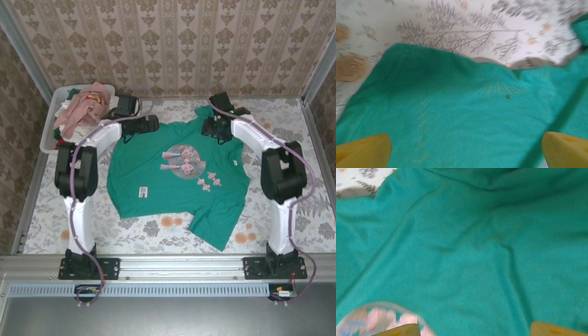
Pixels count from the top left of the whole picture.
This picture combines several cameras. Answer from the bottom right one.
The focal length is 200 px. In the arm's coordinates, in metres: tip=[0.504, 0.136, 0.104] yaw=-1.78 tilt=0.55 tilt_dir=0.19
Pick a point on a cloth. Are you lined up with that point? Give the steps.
Cloth: pixel (502, 235)
Where the gripper would land: (496, 303)
Error right in the image ≈ 0.007 m
Error up in the image ≈ 0.058 m
Image right, in the arm's axes = (cos(yaw), sin(yaw)) = (cos(-1.78), sin(-1.78)) = (-0.208, -0.978)
Image up, in the arm's axes = (-sin(yaw), cos(yaw)) = (0.978, -0.208)
Move = error right · image right + error up · image up = 0.007 · (-0.208, -0.978) + 0.058 · (0.978, -0.208) = (0.055, -0.019) m
Goal = tip + move = (0.504, 0.136) + (0.055, -0.019) = (0.559, 0.117) m
Distance to move = √(0.055² + (-0.019)²) = 0.058 m
Lined up (within 0.02 m)? 0.058 ≥ 0.02, so no
